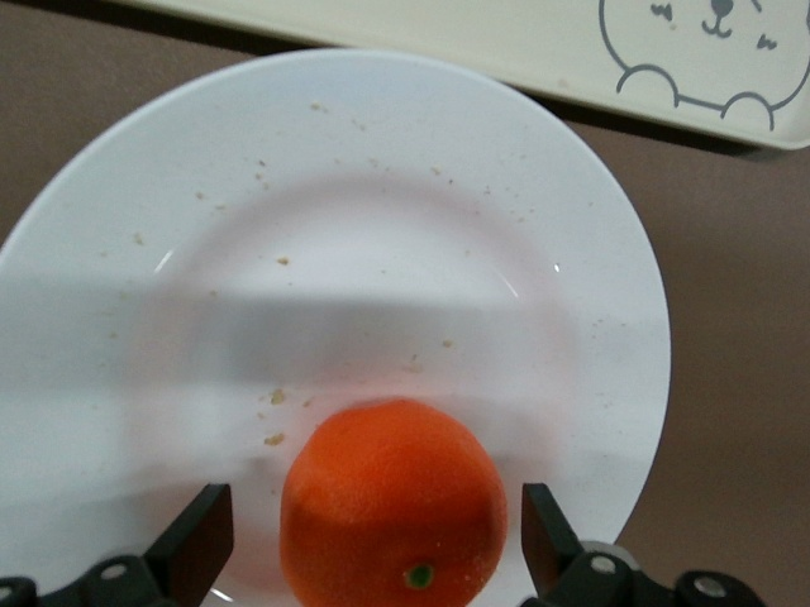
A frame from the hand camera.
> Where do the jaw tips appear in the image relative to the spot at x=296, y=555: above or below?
above
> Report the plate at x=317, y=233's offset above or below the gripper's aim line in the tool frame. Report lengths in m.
up 0.087m
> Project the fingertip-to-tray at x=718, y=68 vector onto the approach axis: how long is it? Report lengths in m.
0.056m
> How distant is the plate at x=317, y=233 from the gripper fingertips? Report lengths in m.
0.090m
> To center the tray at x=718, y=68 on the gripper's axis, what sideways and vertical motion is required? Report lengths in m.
right 0.141m, then up 0.160m
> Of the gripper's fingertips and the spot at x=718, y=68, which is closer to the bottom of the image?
the gripper's fingertips
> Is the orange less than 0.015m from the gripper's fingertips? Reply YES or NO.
NO
